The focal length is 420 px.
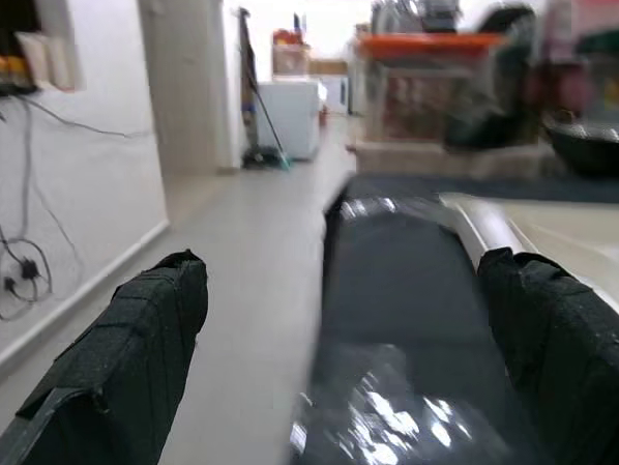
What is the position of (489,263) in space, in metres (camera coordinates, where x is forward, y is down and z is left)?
(0.103, 0.008, -0.044)

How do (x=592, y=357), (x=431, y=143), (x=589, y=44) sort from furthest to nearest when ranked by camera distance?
1. (x=431, y=143)
2. (x=589, y=44)
3. (x=592, y=357)

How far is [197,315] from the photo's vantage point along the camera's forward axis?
3.88 inches

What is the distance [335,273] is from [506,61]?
32.30 inches

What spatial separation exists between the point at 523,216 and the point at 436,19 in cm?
75.1

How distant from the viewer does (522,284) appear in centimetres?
8.6

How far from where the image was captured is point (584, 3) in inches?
39.06

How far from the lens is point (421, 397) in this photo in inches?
10.84

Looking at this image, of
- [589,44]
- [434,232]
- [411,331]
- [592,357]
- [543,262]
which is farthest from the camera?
[589,44]

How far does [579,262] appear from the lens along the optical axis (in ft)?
1.33

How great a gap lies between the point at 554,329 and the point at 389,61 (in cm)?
106.7

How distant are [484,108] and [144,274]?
1075 mm

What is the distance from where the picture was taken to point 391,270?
1.439 ft

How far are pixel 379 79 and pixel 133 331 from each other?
1091 millimetres

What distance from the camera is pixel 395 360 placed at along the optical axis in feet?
1.01

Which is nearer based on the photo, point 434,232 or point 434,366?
point 434,366

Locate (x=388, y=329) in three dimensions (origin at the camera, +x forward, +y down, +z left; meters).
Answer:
(0.344, 0.079, -0.065)

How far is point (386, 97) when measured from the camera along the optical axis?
3.492 ft

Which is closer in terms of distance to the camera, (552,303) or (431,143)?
(552,303)

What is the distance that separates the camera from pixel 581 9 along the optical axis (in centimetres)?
99.5

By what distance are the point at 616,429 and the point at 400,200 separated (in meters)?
0.60

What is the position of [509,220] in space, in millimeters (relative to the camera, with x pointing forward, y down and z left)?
(470, -14, -224)

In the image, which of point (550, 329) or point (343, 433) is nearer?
point (550, 329)
